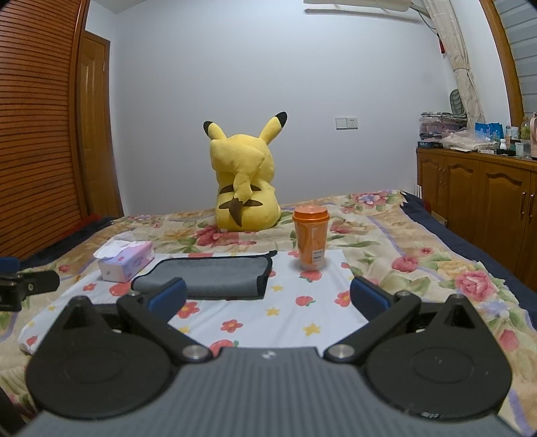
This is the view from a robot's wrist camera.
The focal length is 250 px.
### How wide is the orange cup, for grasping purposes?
The orange cup: about 6.4 centimeters.

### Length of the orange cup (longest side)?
Roughly 14.3 centimeters at its longest.

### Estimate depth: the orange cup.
The camera is 50.8 centimeters from the orange cup.

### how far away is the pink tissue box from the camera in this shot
Maybe 51.5 centimeters.

